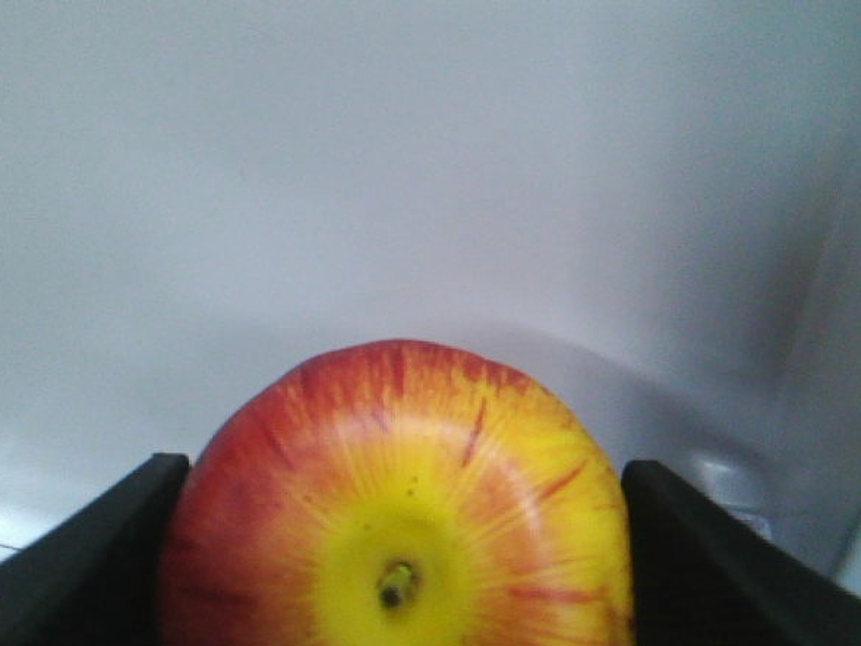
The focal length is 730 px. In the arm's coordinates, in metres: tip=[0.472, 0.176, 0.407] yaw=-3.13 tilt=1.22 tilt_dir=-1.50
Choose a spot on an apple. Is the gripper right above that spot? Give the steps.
Apple: at (397, 585)
Where the gripper would land: (413, 509)
Error right in the image ≈ 0.000 m
Error up in the image ≈ -0.022 m
Image right, in the arm's axes = (cos(yaw), sin(yaw)) = (cos(-3.13), sin(-3.13)) = (-1.000, -0.012)
Image up, in the arm's axes = (-sin(yaw), cos(yaw)) = (0.012, -1.000)
Move = error right · image right + error up · image up = 0.000 · (-1.000, -0.012) + (-0.022) · (0.012, -1.000) = (0.000, 0.022) m
Goal = tip + move = (0.472, 0.176) + (0.000, 0.022) = (0.472, 0.198) m
Distance to move = √(0.000² + 0.022²) = 0.022 m
Lined up (within 0.02 m)? 0.022 ≥ 0.02, so no
